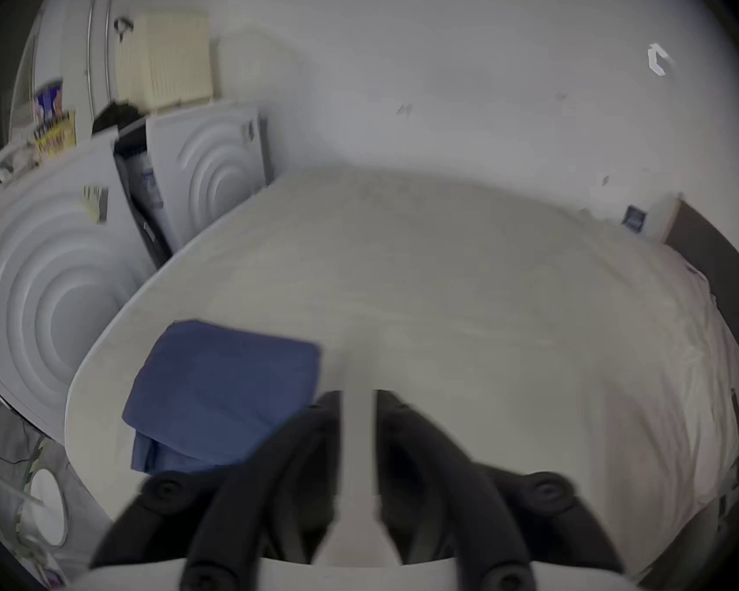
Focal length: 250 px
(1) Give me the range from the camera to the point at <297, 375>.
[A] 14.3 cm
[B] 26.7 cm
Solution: [B]
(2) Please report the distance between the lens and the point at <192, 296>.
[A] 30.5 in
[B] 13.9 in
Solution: [B]
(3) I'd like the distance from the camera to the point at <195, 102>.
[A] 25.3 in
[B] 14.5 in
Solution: [A]
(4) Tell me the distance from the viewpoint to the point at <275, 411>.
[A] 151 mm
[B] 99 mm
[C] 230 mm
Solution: [C]
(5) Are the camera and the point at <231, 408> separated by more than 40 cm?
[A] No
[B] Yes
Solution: [A]
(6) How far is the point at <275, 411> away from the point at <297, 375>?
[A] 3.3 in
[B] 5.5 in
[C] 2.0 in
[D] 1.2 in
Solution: [C]
